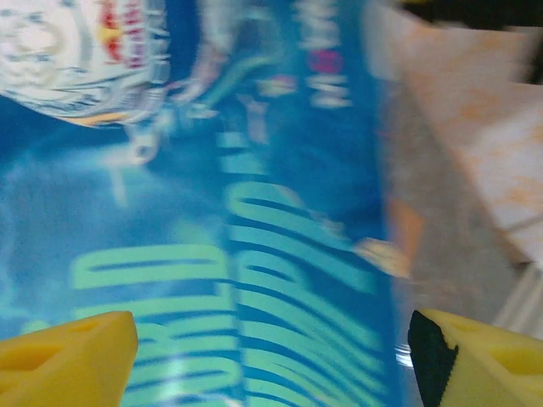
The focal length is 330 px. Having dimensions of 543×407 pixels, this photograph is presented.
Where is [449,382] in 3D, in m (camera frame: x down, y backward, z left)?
(0.039, -0.073, -0.040)

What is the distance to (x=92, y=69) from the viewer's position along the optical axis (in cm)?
26.0

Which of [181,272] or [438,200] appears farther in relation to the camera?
[438,200]

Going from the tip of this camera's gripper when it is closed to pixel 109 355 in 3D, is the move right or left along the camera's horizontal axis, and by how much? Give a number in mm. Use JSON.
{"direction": "left", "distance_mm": 40}

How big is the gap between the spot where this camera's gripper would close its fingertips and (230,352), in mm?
184

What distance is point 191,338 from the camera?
0.809ft

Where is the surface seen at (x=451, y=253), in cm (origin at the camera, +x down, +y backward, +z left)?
(6.2, -41.5, -23.1)

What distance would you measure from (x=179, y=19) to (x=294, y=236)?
0.227 m

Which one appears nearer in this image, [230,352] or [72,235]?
[72,235]

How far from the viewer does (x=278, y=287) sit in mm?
285

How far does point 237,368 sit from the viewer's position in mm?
256

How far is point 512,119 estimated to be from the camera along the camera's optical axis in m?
0.450

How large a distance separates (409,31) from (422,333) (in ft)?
1.771

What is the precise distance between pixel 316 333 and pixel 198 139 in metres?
0.196

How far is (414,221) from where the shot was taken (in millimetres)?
396

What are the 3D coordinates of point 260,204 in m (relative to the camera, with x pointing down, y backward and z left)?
(0.000, -0.297, 0.006)

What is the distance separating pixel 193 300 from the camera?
0.832 ft

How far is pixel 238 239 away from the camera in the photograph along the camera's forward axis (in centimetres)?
28.2

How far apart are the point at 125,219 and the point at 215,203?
0.071 metres

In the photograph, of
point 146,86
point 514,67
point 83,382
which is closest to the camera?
point 83,382

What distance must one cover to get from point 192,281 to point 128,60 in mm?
189

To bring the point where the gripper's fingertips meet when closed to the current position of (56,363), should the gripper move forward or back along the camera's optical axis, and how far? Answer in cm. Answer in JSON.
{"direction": "back", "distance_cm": 2.8}

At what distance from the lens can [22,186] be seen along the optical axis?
220 mm

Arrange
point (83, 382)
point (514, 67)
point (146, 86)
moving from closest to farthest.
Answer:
point (83, 382), point (146, 86), point (514, 67)

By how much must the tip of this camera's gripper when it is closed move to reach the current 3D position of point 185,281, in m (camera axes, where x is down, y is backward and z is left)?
(0.024, -0.161, 0.064)

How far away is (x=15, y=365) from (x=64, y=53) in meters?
0.258

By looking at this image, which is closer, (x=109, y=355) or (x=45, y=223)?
(x=109, y=355)
